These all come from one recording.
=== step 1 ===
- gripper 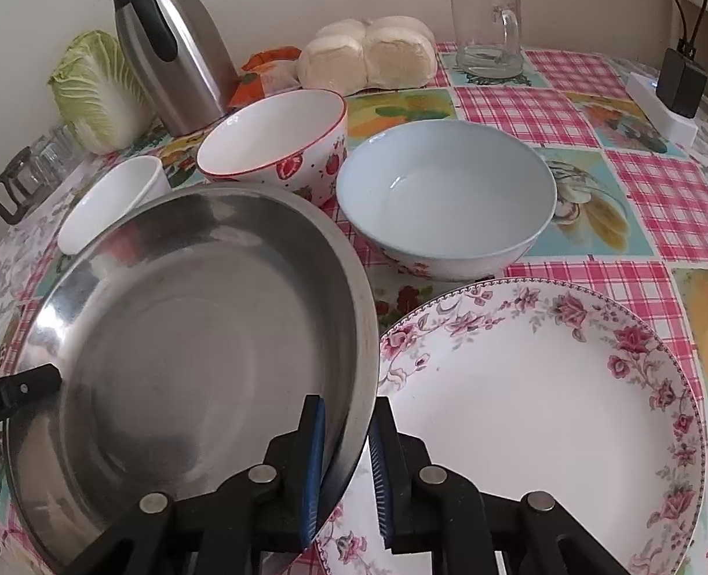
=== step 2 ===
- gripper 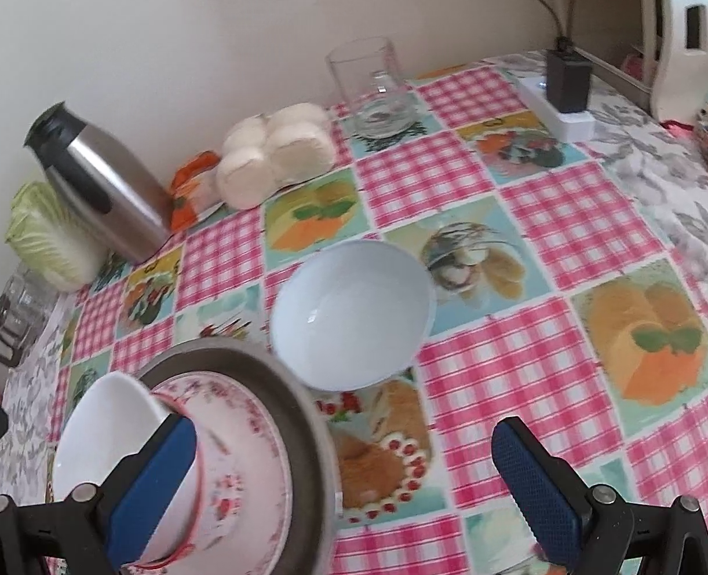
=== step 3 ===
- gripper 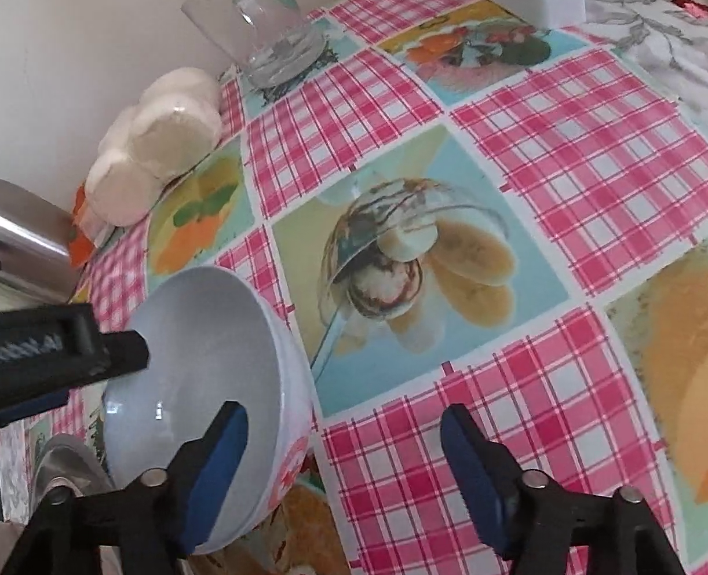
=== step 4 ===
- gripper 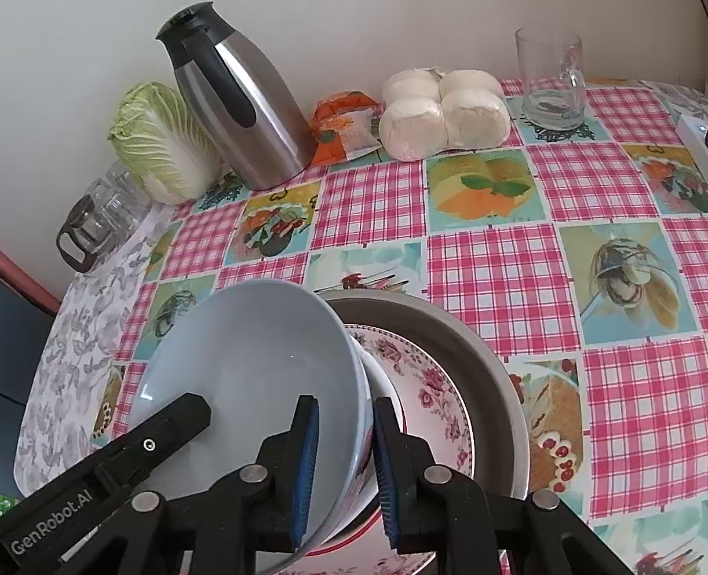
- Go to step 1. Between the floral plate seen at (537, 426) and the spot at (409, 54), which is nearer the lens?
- The floral plate seen at (537, 426)
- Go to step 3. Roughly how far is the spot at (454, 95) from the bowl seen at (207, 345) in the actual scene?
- 18.9 cm
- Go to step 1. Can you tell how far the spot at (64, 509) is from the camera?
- 11.0 cm
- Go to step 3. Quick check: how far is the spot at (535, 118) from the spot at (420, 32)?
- 13.5 cm
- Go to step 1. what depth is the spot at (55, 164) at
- 44.2 cm
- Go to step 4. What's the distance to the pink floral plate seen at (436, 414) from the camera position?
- 20.4 cm
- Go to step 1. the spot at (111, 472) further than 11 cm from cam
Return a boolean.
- True
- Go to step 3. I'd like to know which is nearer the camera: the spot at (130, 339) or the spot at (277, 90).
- The spot at (130, 339)
